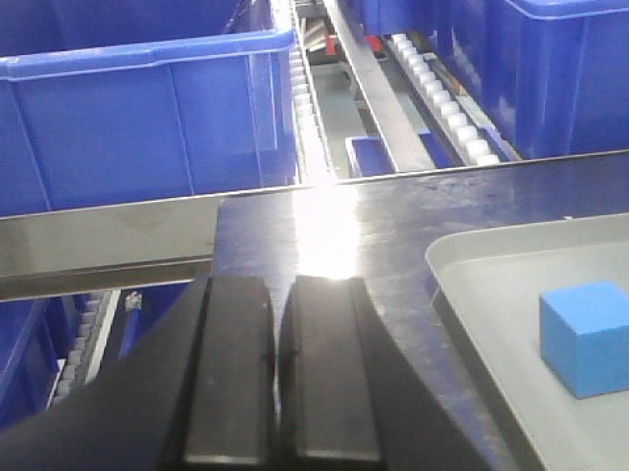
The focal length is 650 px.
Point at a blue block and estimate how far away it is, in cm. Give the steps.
Position in the image: (596, 333)
Edges: (587, 285), (608, 393)
Apparent span = sqrt((608 - 587)^2 + (393 - 285)^2) = 110 px
Real span: about 5.0 cm
Depth = focal length * real span / apparent span = 650 * 5.0 / 110 = 29.5 cm
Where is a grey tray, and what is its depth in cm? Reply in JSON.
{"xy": [611, 451], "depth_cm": 27.9}
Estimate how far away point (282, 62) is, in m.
0.545
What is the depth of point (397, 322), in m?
0.382
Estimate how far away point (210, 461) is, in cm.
7.4
